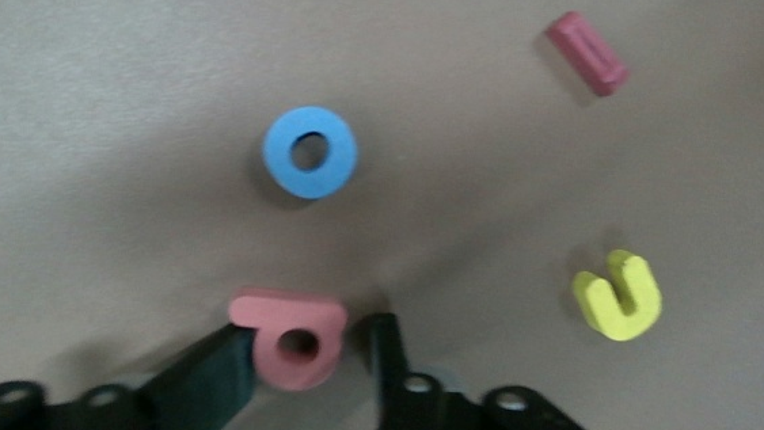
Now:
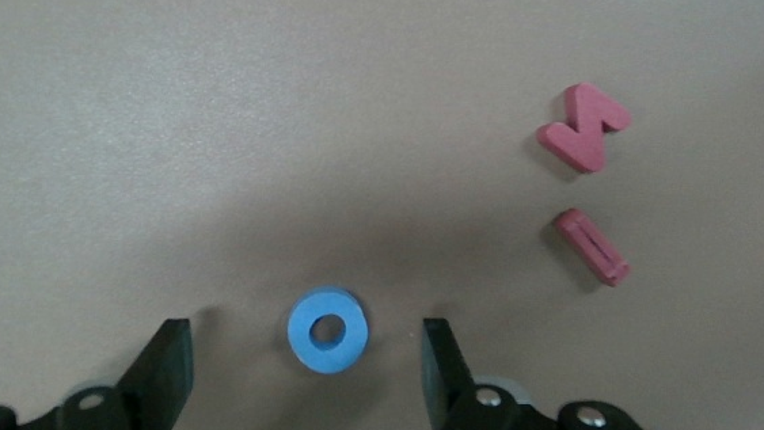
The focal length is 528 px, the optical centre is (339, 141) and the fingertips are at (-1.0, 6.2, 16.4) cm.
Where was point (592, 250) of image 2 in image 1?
[588, 54]
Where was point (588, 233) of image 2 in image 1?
[584, 36]
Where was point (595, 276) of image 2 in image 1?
[591, 85]
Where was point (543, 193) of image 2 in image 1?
out of view
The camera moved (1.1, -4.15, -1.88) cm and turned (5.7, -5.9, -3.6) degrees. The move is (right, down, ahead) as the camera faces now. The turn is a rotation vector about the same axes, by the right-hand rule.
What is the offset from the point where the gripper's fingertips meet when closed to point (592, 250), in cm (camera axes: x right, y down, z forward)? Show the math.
In image 1: (588, 54)
Lens distortion: small
Corrected for the turn = (588, 54) rotated by (-5.7, 5.9, 3.6) degrees = (659, 122)
Shift in y = 122 - 250 = -128 px
Pixels from centre = 122 - 141 = -19 px
Depth = (focal length * move down - pixels from centre * move ahead) / shift = (528 * (-4.15) - (-19) * (-1.88)) / (-128) = (-2191.2 - 35.72) / (-128) = -2226.92 / (-128) = 17.4 cm
Right of the camera = (x - centre x) * depth / focal length = (592 - 339) * 17.4 / 528 = 8.3 cm
Down from the camera = (y - centre y) * depth / focal length = (250 - 141) * 17.4 / 528 = 3.6 cm
From the fingertips = (right, down, depth) - fingertips = (8.3, 3.6, 17.4) - (-1.0, 6.2, 16.4) = (9.3, -2.6, 1.0) cm
Between the fingers? no
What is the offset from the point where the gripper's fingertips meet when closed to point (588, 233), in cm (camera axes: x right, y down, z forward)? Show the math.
In image 1: (584, 36)
Lens distortion: small
Corrected for the turn = (584, 36) rotated by (-5.7, 5.9, 3.6) degrees = (655, 103)
Shift in y = 103 - 233 = -130 px
Pixels from centre = 103 - 141 = -38 px
Depth = (focal length * move down - pixels from centre * move ahead) / shift = (528 * (-4.15) - (-38) * (-1.88)) / (-130) = (-2191.2 - 71.44) / (-130) = -2262.64 / (-130) = 17.4 cm
Right of the camera = (x - centre x) * depth / focal length = (588 - 339) * 17.4 / 528 = 8.2 cm
Down from the camera = (y - centre y) * depth / focal length = (233 - 141) * 17.4 / 528 = 3.0 cm
From the fingertips = (right, down, depth) - fingertips = (8.2, 3.0, 17.4) - (-1.0, 6.2, 16.4) = (9.2, -3.2, 1.0) cm
Between the fingers? no
